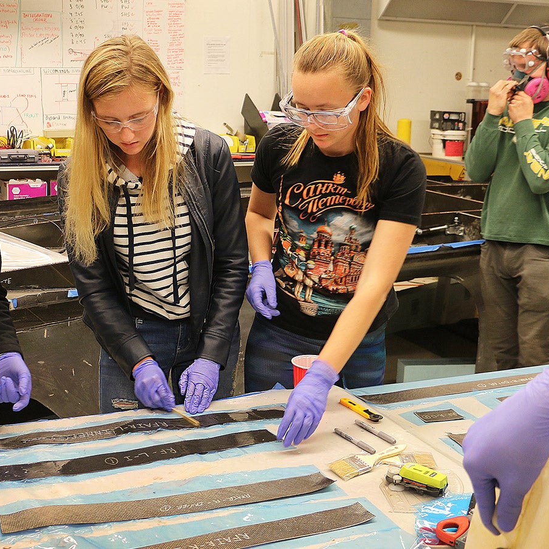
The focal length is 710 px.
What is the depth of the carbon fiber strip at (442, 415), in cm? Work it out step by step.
Edges: (418, 417), (460, 414)
True size ≈ 9.4 cm
Size in pixels = √((460 − 418)² + (417 − 414)²) = 42 px
Depth = focal length × true size ÷ size in pixels = 710 × 9.4 ÷ 42 = 158.9 cm
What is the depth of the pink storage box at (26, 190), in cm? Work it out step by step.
Edges: (0, 189), (47, 188)
True size ≈ 30.8 cm
Size in pixels = √((47 − 0)² + (189 − 188)²) = 47 px
Depth = focal length × true size ÷ size in pixels = 710 × 30.8 ÷ 47 = 465.3 cm
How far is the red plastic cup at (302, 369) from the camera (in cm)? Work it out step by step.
Edges: (316, 354), (293, 386)
True size ≈ 9.1 cm
Size in pixels = √((316 − 293)² + (386 − 354)²) = 39 px
Depth = focal length × true size ÷ size in pixels = 710 × 9.1 ÷ 39 = 165.7 cm
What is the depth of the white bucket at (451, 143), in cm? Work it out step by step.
Edges: (430, 138), (466, 138)
True size ≈ 29.1 cm
Size in pixels = 466 − 430 = 36 px
Depth = focal length × true size ÷ size in pixels = 710 × 29.1 ÷ 36 = 573.9 cm
